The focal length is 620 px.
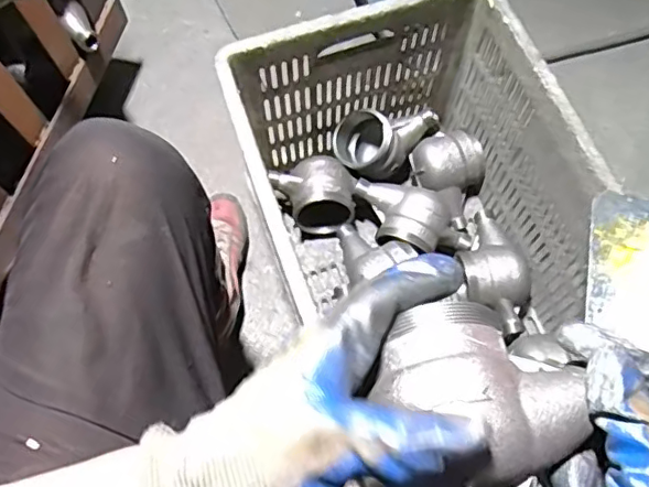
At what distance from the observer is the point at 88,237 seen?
1.195ft

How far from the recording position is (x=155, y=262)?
1.252 ft

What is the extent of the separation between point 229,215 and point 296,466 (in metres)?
0.604

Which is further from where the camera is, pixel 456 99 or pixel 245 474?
pixel 456 99

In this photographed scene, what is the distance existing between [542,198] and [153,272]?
0.476m

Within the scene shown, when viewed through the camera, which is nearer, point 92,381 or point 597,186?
point 92,381

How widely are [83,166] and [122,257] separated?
6.4 centimetres

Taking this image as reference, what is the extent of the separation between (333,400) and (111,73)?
2.598ft

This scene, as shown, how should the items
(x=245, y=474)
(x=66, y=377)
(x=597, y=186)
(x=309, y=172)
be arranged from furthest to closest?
(x=309, y=172)
(x=597, y=186)
(x=66, y=377)
(x=245, y=474)

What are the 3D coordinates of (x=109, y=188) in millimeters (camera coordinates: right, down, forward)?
(-131, -33, 375)

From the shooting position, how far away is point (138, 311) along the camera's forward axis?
0.372m

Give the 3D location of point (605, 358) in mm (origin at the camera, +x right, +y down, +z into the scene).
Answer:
(124, 51, 271)

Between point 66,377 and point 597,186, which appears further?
point 597,186

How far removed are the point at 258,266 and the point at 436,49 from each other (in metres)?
0.364

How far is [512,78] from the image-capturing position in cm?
66.7

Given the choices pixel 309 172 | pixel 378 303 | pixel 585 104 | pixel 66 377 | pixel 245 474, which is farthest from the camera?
pixel 585 104

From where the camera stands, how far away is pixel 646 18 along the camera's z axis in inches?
37.22

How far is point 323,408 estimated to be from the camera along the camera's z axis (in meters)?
0.252

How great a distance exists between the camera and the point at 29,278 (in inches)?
14.82

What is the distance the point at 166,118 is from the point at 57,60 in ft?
0.692

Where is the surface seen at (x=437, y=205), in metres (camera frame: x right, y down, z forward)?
(0.142, -0.048, 0.771)

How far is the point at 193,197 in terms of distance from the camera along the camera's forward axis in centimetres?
42.7

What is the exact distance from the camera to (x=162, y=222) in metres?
0.388
